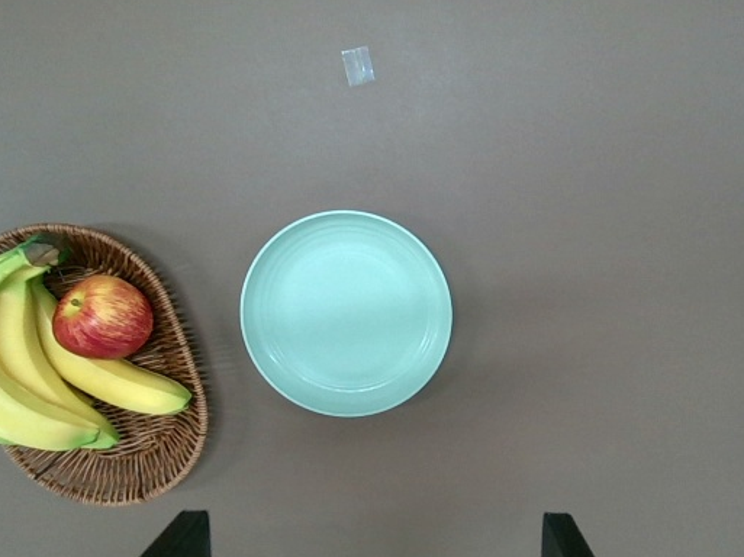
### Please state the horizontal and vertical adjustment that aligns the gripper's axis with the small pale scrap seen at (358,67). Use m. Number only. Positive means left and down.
(0.039, -0.251)

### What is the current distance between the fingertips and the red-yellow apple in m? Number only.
0.400

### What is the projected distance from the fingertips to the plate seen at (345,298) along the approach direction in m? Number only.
0.383

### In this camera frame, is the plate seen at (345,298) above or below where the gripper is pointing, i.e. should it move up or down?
up

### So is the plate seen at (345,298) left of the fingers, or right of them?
left

